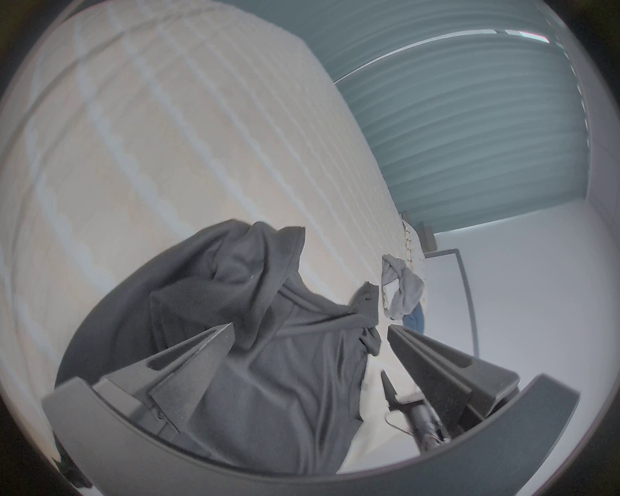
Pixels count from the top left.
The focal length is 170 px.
the surface at [228, 375] or the surface at [333, 352] nearer camera: surface at [228, 375]
the surface at [188, 268] distance from lens (mm): 123
the surface at [446, 235] vs the surface at [287, 325] depth delta (mm): 1261
the surface at [194, 200] depth value (mm): 139
camera depth of the surface at [377, 215] (mm): 661
point-to-point distance the surface at [287, 325]–the surface at [228, 375] (mm): 90
range the surface at [333, 352] to the surface at [377, 215] (mm): 569
Euclidean distance the surface at [446, 235] to the surface at [194, 200] (mm): 2042
